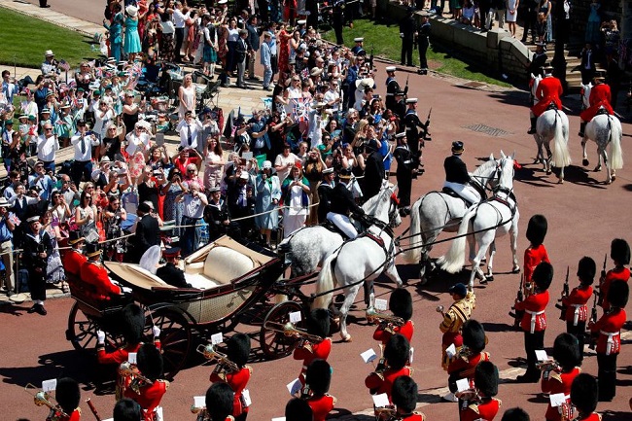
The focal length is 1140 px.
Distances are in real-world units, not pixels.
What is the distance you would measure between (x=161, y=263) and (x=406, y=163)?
6334 mm

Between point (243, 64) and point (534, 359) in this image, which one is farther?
point (243, 64)

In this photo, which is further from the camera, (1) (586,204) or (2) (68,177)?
(1) (586,204)

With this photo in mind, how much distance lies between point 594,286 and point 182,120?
28.8 feet

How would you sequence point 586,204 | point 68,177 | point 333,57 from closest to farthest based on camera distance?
point 68,177 < point 586,204 < point 333,57

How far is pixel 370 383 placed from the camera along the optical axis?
12906 millimetres

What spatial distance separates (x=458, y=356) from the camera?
1330 centimetres

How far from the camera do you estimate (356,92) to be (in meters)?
25.2

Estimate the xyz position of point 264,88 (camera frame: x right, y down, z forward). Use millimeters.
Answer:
(-1282, -3053, 28594)

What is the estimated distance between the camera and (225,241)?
54.0ft

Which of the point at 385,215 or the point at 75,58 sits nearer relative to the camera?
the point at 385,215

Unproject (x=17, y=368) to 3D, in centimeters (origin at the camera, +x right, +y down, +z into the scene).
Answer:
(-396, 211, 1514)

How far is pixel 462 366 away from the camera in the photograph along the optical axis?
43.5ft

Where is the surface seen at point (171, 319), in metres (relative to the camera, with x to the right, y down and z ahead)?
(-1.87, 1.41, 14.71)

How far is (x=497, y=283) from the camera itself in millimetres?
18453

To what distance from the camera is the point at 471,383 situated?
13.2 metres

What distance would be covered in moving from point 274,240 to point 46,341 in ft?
16.4

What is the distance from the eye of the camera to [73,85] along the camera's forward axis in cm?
2388

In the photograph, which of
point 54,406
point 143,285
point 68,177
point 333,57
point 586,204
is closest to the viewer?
point 54,406

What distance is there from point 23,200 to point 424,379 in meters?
6.85

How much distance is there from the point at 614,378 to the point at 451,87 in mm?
17354

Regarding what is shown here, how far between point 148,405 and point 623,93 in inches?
839

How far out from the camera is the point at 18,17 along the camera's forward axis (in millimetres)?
33594
